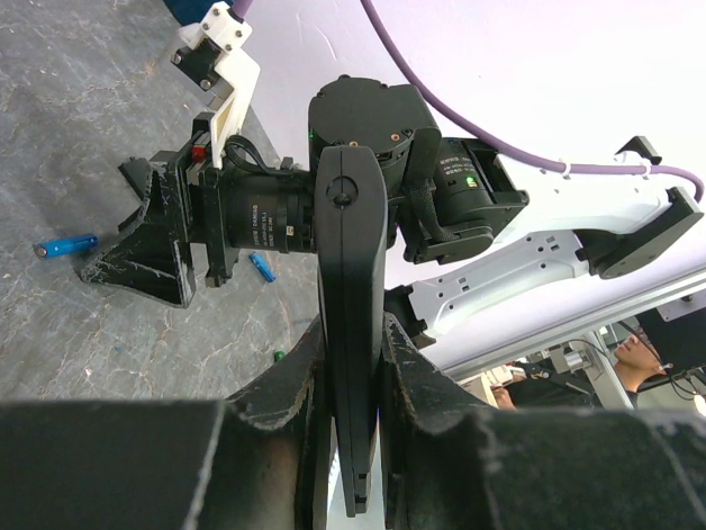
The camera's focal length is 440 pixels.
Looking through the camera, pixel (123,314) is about 324 mm away.
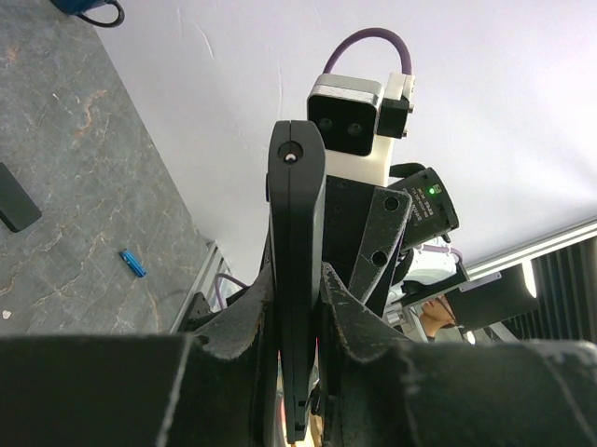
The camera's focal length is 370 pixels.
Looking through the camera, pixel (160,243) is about 562 mm away.
